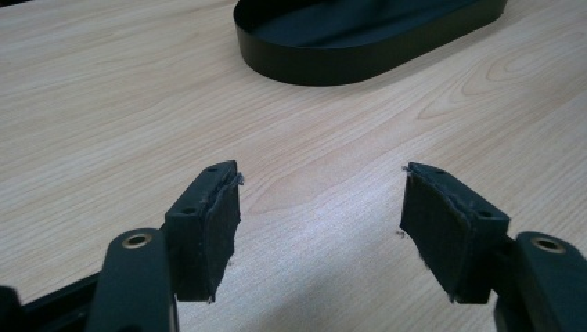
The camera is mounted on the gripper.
Measured in 3D, the distance from the spot at pixel [357, 159] to the spot at pixel [517, 17] is 25.5 centimetres.
The z-distance from the camera to the spot at pixel [357, 159] is 18.0 centimetres.
In this image, the depth of the spot at pixel [36, 192] is roughly 17.4 centimetres.
Looking at the spot at pixel [517, 17] and the spot at pixel [169, 159], the camera sits closer to the spot at pixel [169, 159].
Between the spot at pixel [486, 223] and the spot at pixel [443, 71], the one that lies farther from the camera is the spot at pixel [443, 71].
The distance between the lens and the spot at pixel [284, 208] is 16.0 centimetres.
Straight-line distance, the spot at pixel [486, 223] to the spot at pixel [284, 208]: 10.5 centimetres.
